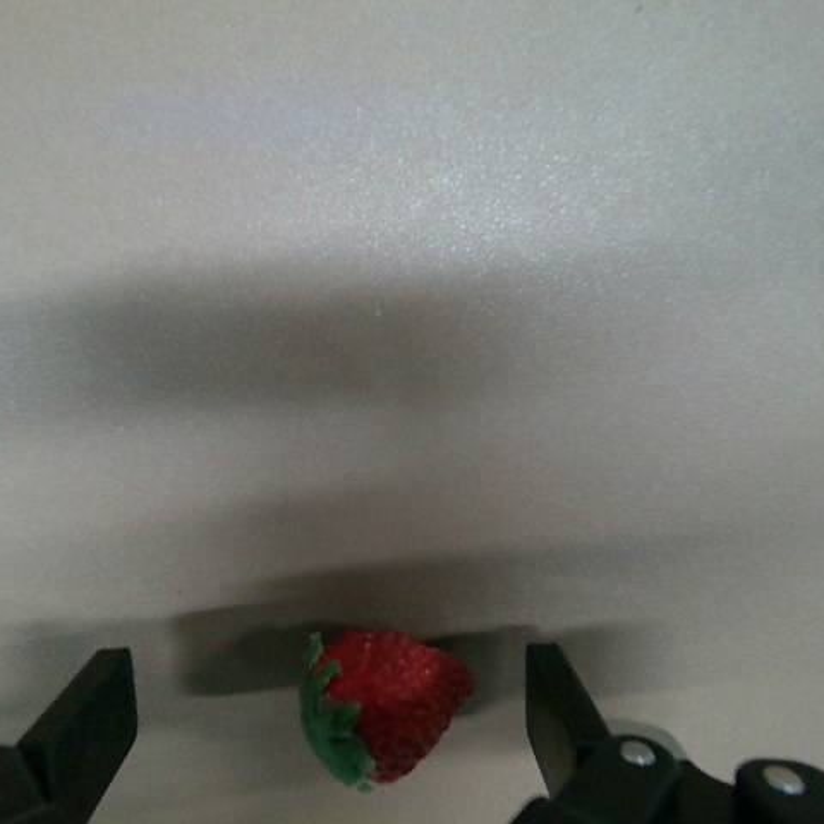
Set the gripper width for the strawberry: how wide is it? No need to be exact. 3cm
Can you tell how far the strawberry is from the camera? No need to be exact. 13cm
